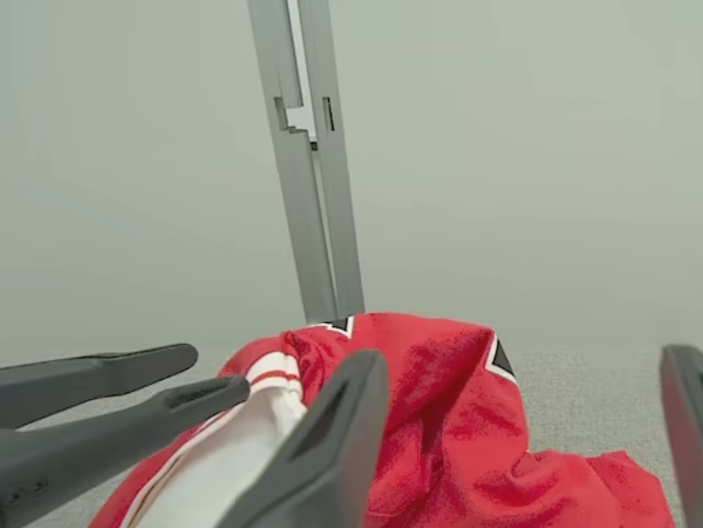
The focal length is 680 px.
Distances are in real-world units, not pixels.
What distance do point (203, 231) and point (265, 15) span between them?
0.25 meters

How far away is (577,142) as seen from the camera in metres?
0.70

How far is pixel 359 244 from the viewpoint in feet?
2.62

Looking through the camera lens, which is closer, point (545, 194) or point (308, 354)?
point (308, 354)

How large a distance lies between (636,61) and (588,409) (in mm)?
436

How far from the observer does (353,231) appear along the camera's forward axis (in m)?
0.80

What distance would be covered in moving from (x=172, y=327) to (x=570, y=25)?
581mm

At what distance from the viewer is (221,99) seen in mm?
773

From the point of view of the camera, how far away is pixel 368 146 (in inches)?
29.79

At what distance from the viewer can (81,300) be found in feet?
2.96

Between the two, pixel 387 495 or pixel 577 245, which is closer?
pixel 387 495

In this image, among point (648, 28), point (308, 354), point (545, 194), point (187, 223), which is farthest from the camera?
point (187, 223)

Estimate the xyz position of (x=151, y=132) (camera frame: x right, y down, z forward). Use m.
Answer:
(-0.209, -0.140, 0.804)

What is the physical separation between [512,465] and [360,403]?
0.557ft

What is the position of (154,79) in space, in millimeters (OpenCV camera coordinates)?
(-200, -192, 782)

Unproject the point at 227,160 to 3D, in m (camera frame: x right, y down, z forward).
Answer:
(-0.131, -0.112, 0.797)

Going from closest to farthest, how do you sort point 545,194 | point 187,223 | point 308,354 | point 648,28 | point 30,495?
point 30,495, point 308,354, point 648,28, point 545,194, point 187,223

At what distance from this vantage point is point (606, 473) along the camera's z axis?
278mm

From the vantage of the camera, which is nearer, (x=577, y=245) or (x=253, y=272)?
(x=577, y=245)

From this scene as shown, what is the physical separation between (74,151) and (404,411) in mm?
674

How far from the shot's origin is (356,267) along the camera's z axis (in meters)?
0.81

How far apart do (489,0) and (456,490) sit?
22.06 inches

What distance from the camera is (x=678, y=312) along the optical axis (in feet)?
2.44
